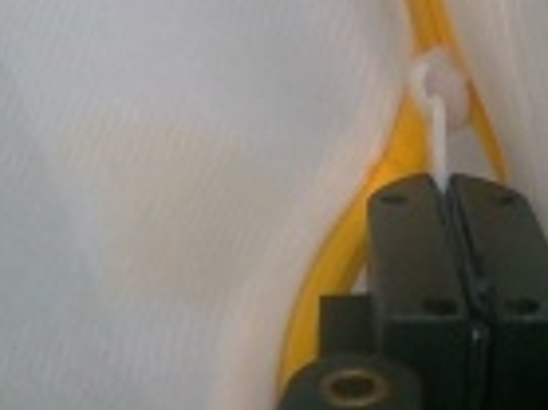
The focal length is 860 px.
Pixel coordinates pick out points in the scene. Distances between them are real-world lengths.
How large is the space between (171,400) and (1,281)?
0.035 metres

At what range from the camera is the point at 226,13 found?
135 millimetres

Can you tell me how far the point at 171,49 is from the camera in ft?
0.453

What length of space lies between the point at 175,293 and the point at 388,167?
0.038 meters

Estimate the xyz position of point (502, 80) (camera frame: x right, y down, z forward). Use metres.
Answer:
(0.034, -0.018, 0.123)

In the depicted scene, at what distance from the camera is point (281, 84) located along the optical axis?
13.2cm

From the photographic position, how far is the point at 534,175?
0.123 m

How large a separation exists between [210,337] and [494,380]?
0.061 metres

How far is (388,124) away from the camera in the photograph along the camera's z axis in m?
0.127

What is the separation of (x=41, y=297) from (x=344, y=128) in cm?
5.5

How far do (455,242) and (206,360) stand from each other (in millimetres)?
51

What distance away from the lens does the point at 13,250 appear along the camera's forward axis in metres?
0.143

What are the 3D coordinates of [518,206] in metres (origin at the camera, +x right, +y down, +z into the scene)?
(0.028, 0.000, 0.096)

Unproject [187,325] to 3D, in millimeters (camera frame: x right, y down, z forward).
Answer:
(-13, 18, 132)

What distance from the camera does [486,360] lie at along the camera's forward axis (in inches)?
3.04

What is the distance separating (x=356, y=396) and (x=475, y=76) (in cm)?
7.1

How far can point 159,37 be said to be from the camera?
0.138m

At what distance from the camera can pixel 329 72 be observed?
129 millimetres
